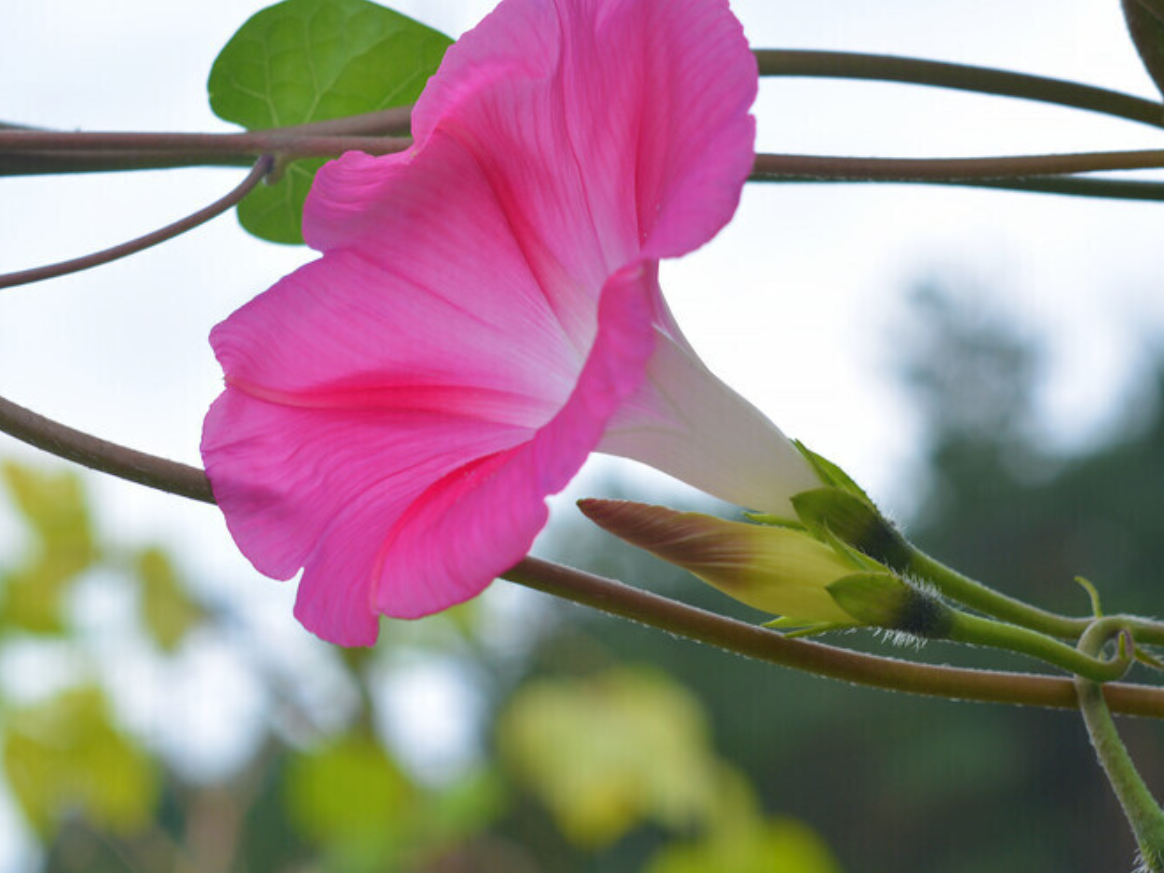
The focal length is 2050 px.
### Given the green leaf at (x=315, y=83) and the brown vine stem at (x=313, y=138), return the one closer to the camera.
the brown vine stem

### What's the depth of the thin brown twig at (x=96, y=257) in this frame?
190 mm

